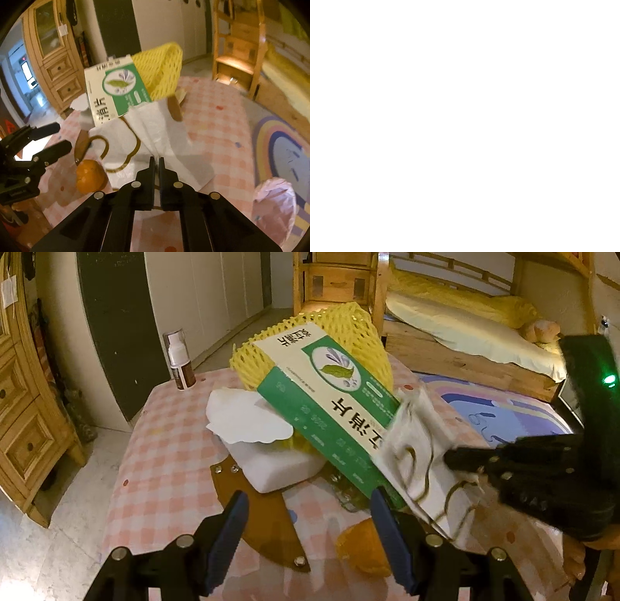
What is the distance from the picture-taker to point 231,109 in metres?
0.21

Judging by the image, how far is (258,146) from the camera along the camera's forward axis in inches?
22.22

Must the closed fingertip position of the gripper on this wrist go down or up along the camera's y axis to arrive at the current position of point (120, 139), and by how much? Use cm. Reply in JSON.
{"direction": "up", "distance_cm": 2.9}

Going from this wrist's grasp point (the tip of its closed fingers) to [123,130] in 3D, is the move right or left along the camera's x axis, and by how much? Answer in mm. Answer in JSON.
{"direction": "left", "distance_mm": 37}

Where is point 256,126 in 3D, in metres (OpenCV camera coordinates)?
(0.745, -0.036, 0.663)

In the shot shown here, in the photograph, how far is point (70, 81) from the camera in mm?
836

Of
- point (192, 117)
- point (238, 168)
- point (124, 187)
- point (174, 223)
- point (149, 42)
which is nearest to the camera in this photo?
point (124, 187)

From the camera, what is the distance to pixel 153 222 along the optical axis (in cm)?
10.6

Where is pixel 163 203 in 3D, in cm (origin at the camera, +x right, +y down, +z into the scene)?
(0.4, 4.4, 6.5)

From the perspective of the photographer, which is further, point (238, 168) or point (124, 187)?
point (238, 168)

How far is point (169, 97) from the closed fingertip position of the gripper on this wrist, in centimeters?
7.9

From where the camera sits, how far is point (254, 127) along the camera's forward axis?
0.66 meters

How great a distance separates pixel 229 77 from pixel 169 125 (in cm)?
133.7

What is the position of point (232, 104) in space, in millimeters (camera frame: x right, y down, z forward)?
(174, -62, 226)

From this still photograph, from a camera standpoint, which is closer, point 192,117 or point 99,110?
point 99,110

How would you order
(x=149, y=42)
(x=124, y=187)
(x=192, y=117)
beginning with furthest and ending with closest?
(x=149, y=42)
(x=192, y=117)
(x=124, y=187)

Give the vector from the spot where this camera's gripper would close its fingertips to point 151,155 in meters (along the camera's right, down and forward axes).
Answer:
(-0.006, -0.011, -0.003)

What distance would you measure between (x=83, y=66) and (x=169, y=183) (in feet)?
4.81

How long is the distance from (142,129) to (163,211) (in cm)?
9.7

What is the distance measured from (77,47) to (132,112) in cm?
144.5

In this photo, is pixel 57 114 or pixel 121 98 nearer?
pixel 121 98

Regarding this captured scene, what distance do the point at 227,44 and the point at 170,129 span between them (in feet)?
5.01

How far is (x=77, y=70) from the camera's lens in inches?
32.76

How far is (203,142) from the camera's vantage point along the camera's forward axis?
0.17 metres

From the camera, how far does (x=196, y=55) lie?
5.459 ft

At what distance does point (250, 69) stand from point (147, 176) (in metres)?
1.30

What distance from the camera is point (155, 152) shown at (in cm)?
11.9
